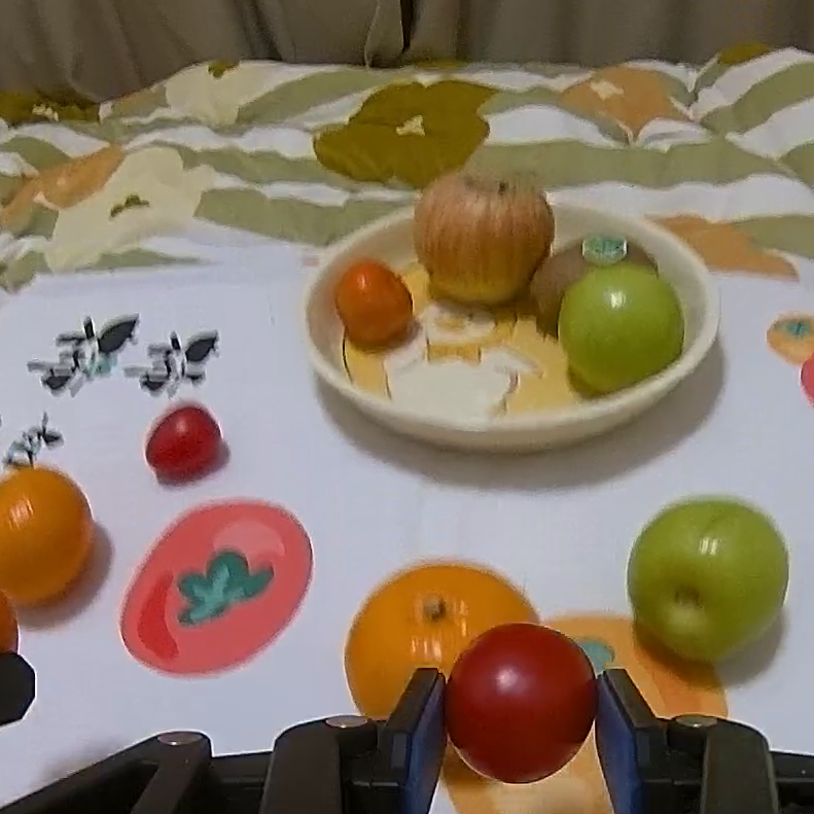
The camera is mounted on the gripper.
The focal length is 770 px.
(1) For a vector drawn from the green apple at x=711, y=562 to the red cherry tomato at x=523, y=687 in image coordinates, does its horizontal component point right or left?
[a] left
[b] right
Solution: a
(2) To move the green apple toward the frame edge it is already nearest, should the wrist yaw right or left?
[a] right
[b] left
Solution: b
